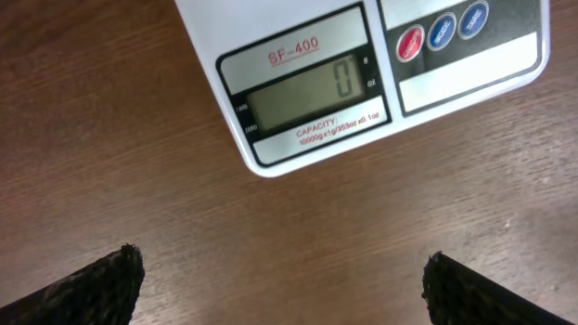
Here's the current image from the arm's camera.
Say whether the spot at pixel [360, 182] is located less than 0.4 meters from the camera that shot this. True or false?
true
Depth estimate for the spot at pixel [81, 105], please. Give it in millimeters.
154 millimeters
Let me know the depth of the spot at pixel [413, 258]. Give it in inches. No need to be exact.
7 inches
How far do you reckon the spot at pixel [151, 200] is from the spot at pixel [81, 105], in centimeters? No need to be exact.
6 centimeters
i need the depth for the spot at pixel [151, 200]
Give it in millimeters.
167 millimeters
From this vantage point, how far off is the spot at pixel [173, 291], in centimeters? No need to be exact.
18 centimeters
